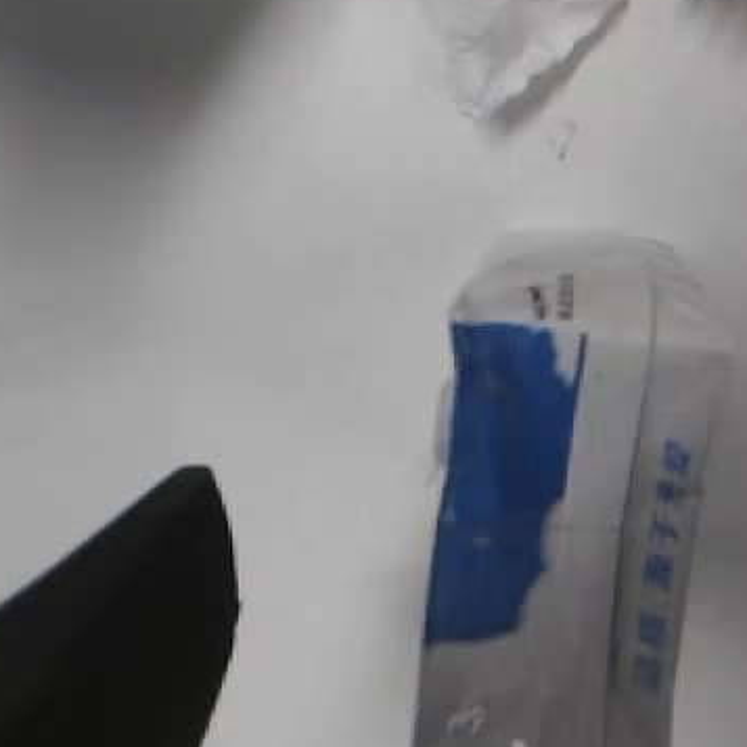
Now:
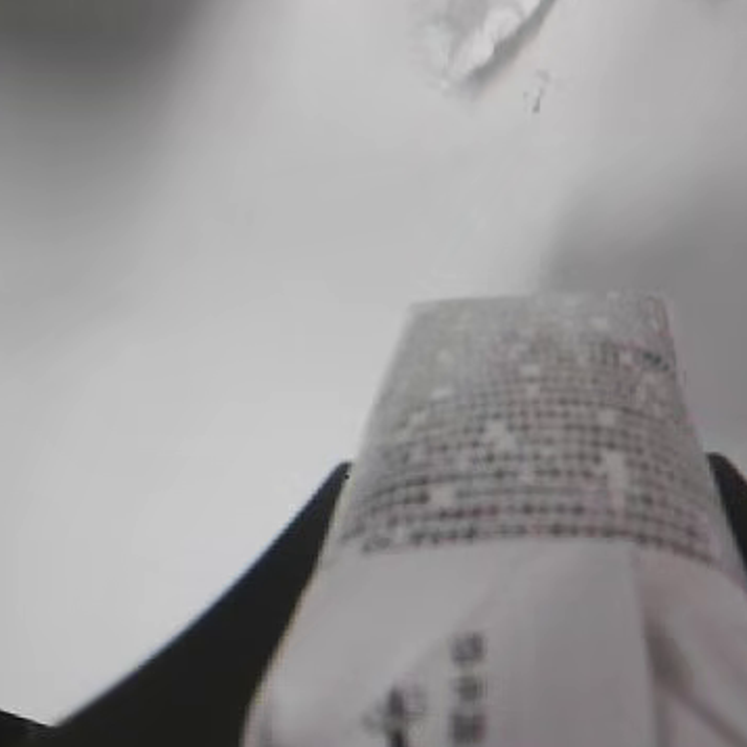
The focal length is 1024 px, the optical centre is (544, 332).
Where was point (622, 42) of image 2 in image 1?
[648, 94]
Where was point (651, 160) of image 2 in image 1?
[672, 210]
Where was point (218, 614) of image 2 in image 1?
on the gripper
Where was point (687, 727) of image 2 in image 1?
moved
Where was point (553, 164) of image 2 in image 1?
[576, 210]
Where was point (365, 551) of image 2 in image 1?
moved
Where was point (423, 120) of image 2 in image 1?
[452, 161]
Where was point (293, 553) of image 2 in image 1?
on the gripper
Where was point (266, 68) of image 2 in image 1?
[304, 103]
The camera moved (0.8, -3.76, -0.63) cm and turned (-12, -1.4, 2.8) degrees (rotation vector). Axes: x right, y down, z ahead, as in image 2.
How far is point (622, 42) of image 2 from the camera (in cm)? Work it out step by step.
Match in image 1: (648, 94)
Lens distortion: small
With the camera's turn undone = (648, 94) rotated by (12, 1.4, -2.8) degrees = (664, -154)
Parallax in y = -154 - 42 = -196 px
Pixels from centre = -154 - 332 = -486 px
Depth = (focal length × move down - pixels from centre × move ahead) / parallax = (1024 × (-3.76) - (-486) × (-0.63)) / (-196) = (-3850.24 - 306.18) / (-196) = -4156.42 / (-196) = 21.2 cm
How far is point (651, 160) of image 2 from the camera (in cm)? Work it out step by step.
Match in image 1: (672, 210)
Lens distortion: small
With the camera's turn undone = (672, 210) rotated by (12, 1.4, -2.8) degrees = (693, -24)
Parallax in y = -24 - 160 = -184 px
Pixels from centre = -24 - 332 = -356 px
Depth = (focal length × move down - pixels from centre × move ahead) / parallax = (1024 × (-3.76) - (-356) × (-0.63)) / (-184) = (-3850.24 - 224.28) / (-184) = -4074.52 / (-184) = 22.1 cm
